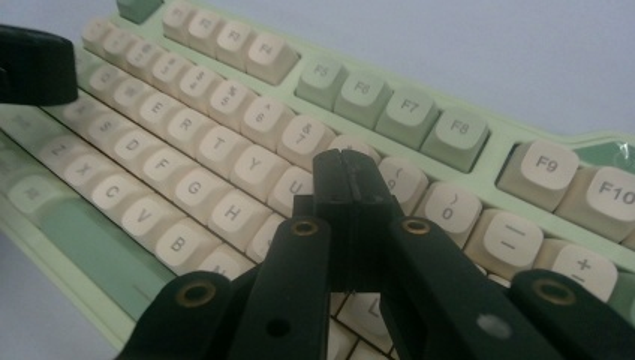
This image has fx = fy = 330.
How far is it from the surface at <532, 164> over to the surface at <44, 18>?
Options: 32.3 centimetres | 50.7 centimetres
32.3 centimetres
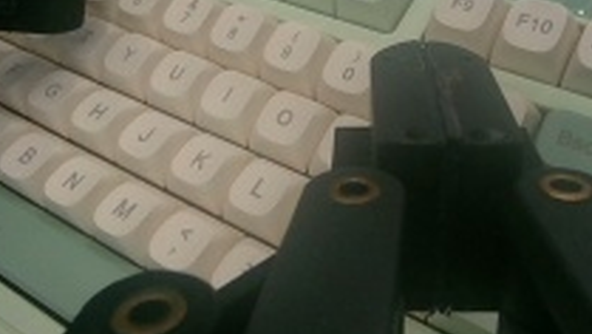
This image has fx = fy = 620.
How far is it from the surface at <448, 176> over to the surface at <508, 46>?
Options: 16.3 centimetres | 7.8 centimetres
7.8 centimetres
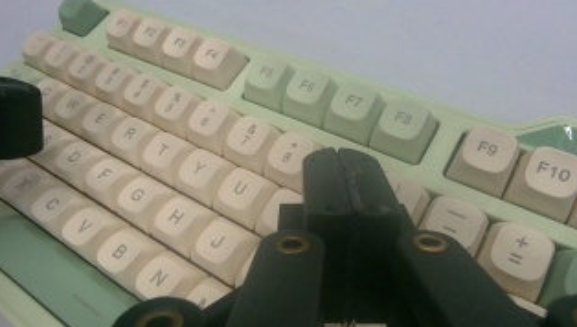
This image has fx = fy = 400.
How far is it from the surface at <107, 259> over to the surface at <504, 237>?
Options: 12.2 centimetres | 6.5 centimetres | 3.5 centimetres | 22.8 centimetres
12.2 centimetres
